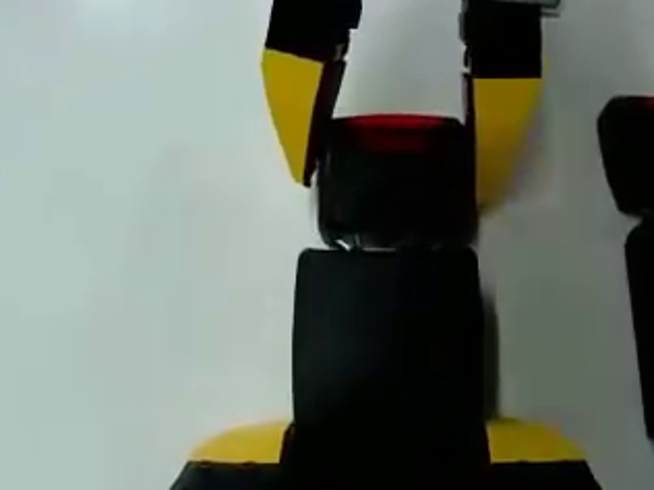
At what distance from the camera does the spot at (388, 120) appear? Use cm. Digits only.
13.7

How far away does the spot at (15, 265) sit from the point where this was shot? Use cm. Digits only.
18.3

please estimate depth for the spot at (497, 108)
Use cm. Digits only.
11.6

